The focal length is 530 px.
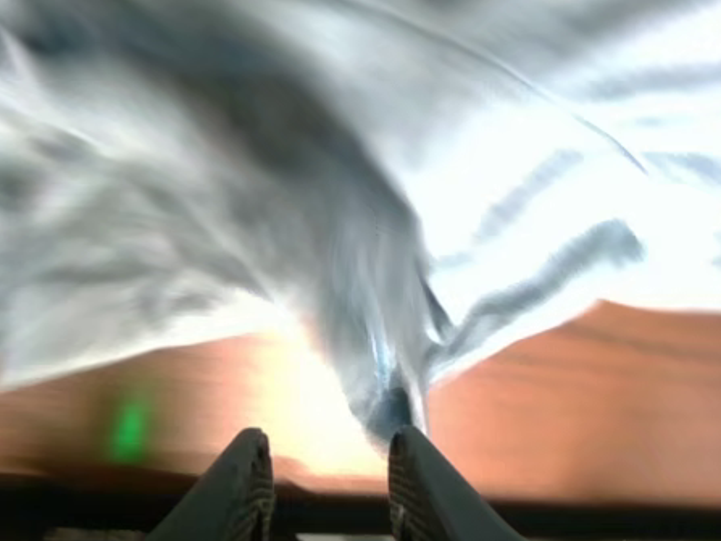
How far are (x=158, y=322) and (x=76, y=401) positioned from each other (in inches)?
3.15

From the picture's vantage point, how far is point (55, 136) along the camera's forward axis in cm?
12.3

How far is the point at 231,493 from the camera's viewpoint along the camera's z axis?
6.7cm

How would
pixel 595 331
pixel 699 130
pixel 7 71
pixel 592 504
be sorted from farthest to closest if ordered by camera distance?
1. pixel 592 504
2. pixel 595 331
3. pixel 699 130
4. pixel 7 71

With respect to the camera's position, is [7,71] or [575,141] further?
[575,141]

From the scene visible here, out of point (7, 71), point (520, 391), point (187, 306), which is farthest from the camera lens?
point (520, 391)

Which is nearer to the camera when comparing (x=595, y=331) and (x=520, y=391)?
(x=595, y=331)

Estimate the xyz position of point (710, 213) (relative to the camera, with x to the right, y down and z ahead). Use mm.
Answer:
(99, -16, 153)

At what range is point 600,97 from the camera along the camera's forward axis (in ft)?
0.420

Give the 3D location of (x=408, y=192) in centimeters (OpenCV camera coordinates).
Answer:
(1.3, -2.1, 14.3)

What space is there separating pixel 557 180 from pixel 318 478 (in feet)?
0.608

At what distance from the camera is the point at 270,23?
0.110 m

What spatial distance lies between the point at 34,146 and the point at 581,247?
0.151 metres

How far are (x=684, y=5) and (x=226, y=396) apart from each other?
0.621ft

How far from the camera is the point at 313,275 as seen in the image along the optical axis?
5.98 inches

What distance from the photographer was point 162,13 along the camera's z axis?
107 millimetres

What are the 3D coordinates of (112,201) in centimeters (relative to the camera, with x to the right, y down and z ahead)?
(-6.7, -1.9, 13.6)

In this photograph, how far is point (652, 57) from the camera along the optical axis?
0.399ft

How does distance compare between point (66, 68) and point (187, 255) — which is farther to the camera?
point (187, 255)

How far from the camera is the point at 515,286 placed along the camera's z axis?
0.165 m

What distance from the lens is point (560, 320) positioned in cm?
17.4

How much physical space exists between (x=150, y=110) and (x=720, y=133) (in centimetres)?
14.2

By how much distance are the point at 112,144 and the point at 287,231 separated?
0.050 meters
